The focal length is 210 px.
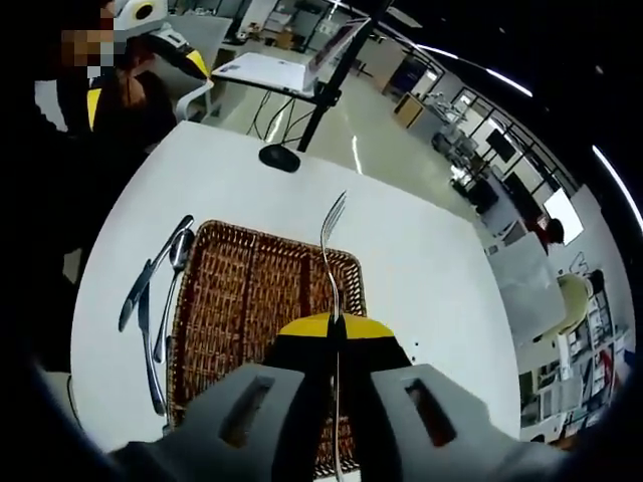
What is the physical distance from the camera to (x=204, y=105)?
827 millimetres

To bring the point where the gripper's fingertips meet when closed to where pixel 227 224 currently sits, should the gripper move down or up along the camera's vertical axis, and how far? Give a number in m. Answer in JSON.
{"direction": "up", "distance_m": 0.055}

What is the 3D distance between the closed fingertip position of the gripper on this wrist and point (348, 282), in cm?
22.5

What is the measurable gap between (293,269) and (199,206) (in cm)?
20.2

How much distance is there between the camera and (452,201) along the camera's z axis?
3270 mm

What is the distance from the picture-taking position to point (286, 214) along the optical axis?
15.89 inches

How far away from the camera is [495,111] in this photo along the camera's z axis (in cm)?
392.6

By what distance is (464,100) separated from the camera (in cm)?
461.4

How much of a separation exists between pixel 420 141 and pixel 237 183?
521.0 centimetres

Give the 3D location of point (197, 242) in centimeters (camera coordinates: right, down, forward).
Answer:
(-18.0, 2.5, 24.1)

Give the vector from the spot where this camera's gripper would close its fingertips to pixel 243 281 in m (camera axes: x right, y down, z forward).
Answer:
(-0.142, 0.029, 0.156)

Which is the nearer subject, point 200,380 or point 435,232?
point 200,380

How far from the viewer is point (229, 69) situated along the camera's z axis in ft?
1.271

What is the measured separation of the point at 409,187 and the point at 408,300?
2.547 m

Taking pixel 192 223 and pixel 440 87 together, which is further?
pixel 440 87

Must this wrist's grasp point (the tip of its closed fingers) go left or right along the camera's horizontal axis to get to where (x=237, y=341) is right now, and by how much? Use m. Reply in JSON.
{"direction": "left", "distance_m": 0.136}

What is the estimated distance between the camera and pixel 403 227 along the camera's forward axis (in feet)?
1.840

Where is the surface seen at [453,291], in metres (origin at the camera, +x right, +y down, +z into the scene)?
(0.333, 0.187, 0.499)

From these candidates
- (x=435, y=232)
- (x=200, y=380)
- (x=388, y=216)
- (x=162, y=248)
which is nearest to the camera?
(x=200, y=380)

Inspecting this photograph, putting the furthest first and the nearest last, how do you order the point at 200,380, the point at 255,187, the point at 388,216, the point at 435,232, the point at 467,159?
the point at 467,159
the point at 435,232
the point at 388,216
the point at 255,187
the point at 200,380

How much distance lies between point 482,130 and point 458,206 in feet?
10.240

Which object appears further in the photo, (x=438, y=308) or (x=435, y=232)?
(x=435, y=232)

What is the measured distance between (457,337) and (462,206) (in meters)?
3.713

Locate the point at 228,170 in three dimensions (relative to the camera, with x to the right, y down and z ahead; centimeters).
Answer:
(-21.9, -11.3, 39.9)

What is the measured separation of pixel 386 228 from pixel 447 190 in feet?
11.755

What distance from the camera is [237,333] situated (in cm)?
23.4

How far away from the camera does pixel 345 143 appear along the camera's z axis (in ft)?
8.738
